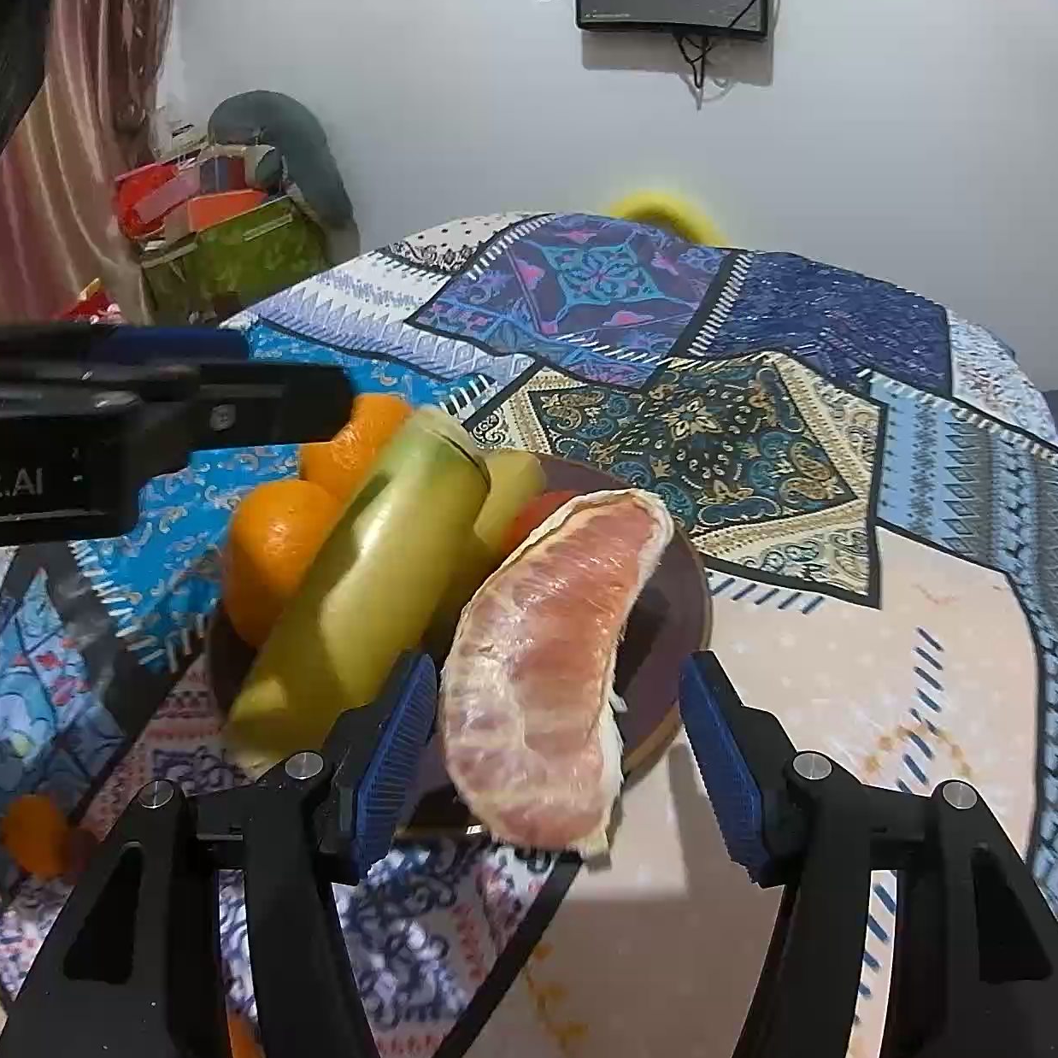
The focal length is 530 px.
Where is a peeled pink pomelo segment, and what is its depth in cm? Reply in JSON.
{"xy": [528, 731], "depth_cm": 12.1}
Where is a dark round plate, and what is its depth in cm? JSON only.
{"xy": [671, 619], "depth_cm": 18.1}
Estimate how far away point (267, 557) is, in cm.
15.2
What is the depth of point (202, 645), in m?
0.186
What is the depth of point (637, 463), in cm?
26.5
